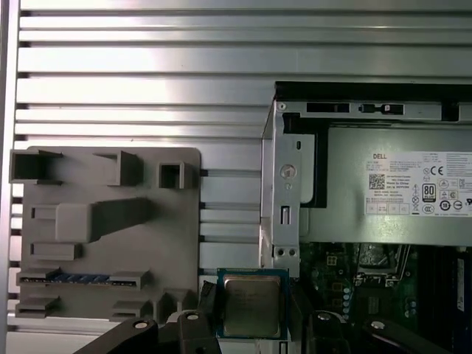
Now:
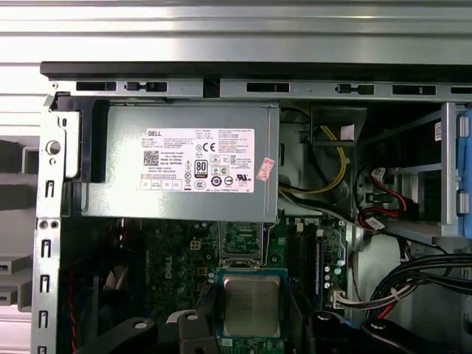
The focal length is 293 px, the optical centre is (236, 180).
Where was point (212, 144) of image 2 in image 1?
[440, 168]
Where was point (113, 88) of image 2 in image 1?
[346, 110]
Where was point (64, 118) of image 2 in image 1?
[298, 141]
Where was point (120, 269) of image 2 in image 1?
hidden
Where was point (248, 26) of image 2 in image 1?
[373, 37]
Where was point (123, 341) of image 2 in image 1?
on the gripper
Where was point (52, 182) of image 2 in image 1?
[287, 208]
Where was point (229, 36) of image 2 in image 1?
[354, 47]
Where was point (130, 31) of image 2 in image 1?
[251, 41]
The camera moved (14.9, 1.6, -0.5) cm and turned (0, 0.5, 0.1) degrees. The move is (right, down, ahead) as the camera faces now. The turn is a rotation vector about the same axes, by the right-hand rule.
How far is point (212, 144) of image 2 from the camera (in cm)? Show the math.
Match in image 1: (440, 168)
Lens distortion: small
Corrected for the turn = (440, 168) rotated by (0, -0.5, -0.1) degrees = (436, 168)
Disparity in x = 436 - 212 = 224 px
Pixels from centre = 436 - 236 = 200 px
Depth = (focal length * move right - pixels from centre * move ahead) / disparity = (293 * 14.9 - 200 * (-0.5)) / 224 = (4365.7 - (-100)) / 224 = 4465.7 / 224 = 19.9 cm
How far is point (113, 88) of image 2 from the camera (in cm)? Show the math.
Match in image 1: (346, 110)
Lens distortion: small
Corrected for the turn = (346, 110) rotated by (0, -0.5, -0.1) degrees = (343, 110)
Disparity in x = 343 - 113 = 230 px
Pixels from centre = 343 - 236 = 107 px
Depth = (focal length * move right - pixels from centre * move ahead) / disparity = (293 * 14.9 - 107 * (-0.5)) / 230 = (4365.7 - (-53.5)) / 230 = 4419.2 / 230 = 19.2 cm
